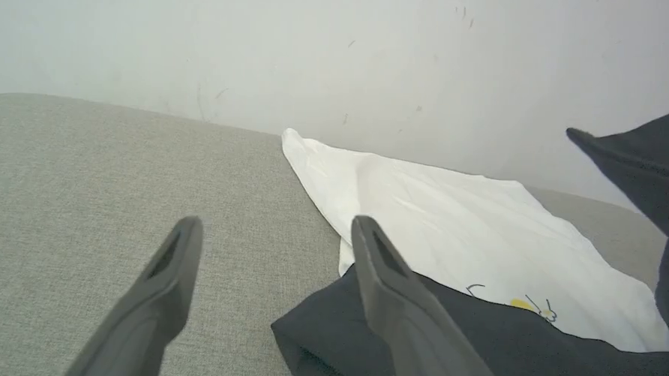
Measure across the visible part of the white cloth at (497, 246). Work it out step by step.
Actual size ≈ 34.9 cm
Edges: (310, 196), (646, 286)
Size in pixels = sqrt((646 - 310)^2 + (286 - 196)^2) = 348 px
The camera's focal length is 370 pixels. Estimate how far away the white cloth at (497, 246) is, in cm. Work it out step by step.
Distance from the camera = focal length * actual size / size in pixels = 370 * 34.9 / 348 = 37.1 cm
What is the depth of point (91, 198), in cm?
31.5
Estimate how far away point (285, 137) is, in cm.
48.3
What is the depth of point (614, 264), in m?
0.390
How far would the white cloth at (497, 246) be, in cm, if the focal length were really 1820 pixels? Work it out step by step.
Distance from the camera = focal length * actual size / size in pixels = 1820 * 34.9 / 348 = 182.5 cm
